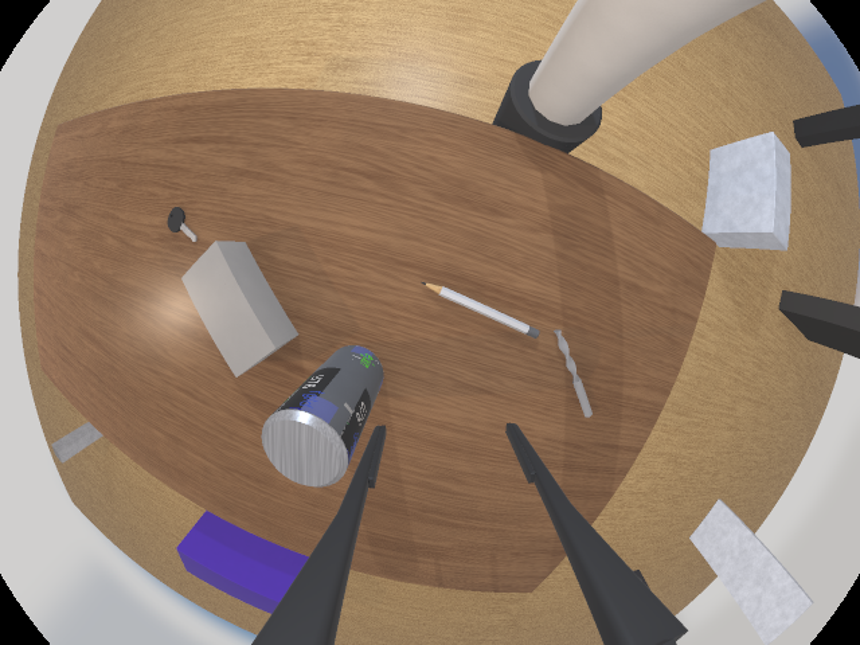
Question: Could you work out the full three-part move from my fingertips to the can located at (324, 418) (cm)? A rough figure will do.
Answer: Left by 6 centimetres, then up by 0 centimetres, then forward by 0 centimetres.

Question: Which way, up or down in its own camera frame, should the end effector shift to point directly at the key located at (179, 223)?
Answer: Up.

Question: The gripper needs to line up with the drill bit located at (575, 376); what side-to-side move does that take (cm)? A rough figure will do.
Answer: Right by 13 centimetres.

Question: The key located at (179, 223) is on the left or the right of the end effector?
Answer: Left.

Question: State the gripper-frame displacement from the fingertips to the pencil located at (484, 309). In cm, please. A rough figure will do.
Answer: Right by 4 centimetres, then up by 4 centimetres, then forward by 12 centimetres.

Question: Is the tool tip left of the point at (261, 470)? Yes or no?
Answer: No.

